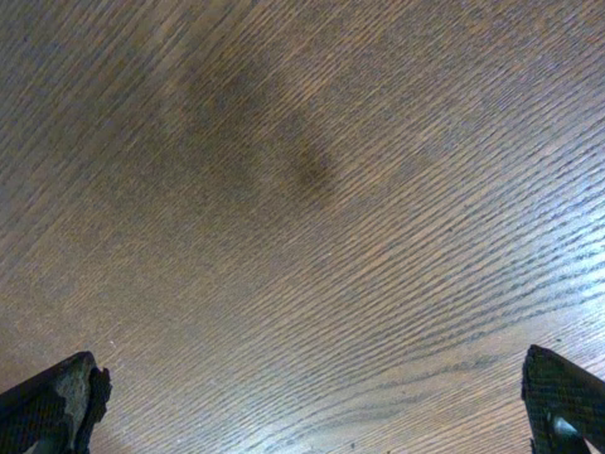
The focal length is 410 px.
<question>So how far away from us is the point at x=495, y=158 in this picture? Answer in centimeters. Digits only.</question>
<answer>15.1</answer>
<question>Tell me whether the point at x=393, y=162 is closer to the camera than the point at x=306, y=413. Reply YES or NO.</question>
<answer>YES.</answer>
<question>From this vantage point, how far off is the point at x=393, y=209? Answer in centimeters. Digits only.</question>
<answer>16.3</answer>
<question>Given 20 cm, is the point at x=295, y=139 nearer the camera than that? Reply YES or NO.</question>
<answer>YES.</answer>
<question>Find the depth of the point at x=540, y=135. Answer in centimeters. Digits only.</question>
<answer>14.6</answer>
<question>How far would I have to move to get from the point at x=371, y=312 to the point at x=295, y=139 in a straight line? Answer in centimeters. Digits only.</question>
<answer>8.0</answer>
